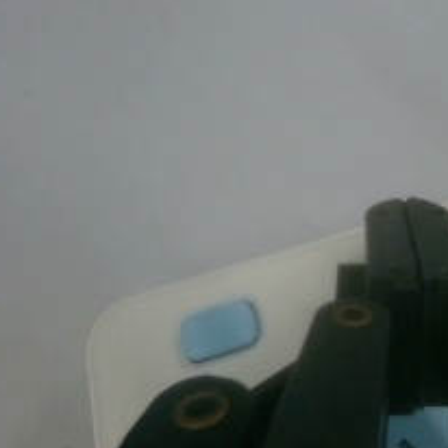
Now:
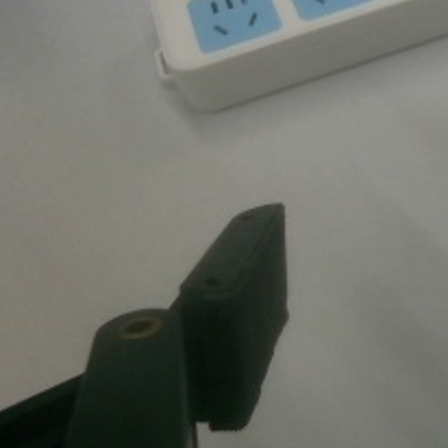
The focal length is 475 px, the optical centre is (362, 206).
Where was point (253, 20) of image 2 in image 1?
out of view
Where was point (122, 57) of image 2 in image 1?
[48, 408]
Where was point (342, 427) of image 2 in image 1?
out of view
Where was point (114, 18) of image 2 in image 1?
[40, 308]
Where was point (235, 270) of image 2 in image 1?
on the gripper
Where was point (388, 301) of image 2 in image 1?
out of view
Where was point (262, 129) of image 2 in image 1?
out of view
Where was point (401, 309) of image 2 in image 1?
out of view
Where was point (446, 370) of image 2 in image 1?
out of view
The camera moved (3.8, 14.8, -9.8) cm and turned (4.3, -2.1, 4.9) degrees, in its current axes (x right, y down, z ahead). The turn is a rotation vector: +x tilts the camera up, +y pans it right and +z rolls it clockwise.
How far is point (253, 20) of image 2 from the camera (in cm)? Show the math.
In image 1: out of view, so can't triangulate
Estimated depth ~ 19.4 cm
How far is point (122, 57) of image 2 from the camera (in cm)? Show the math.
In image 1: (48, 408)
Lens distortion: small
Without the rotation = (48, 408) rotated by (-4.3, 2.1, -4.9) degrees = (81, 472)
Disparity in y = 472 - 57 = 415 px
Pixels from centre = 472 - 206 = 266 px
Depth = (focal length * move down - pixels from centre * move ahead) / disparity = (475 * 14.8 - 266 * (-9.8)) / 415 = (7030 - (-2606.8)) / 415 = 9636.8 / 415 = 23.2 cm
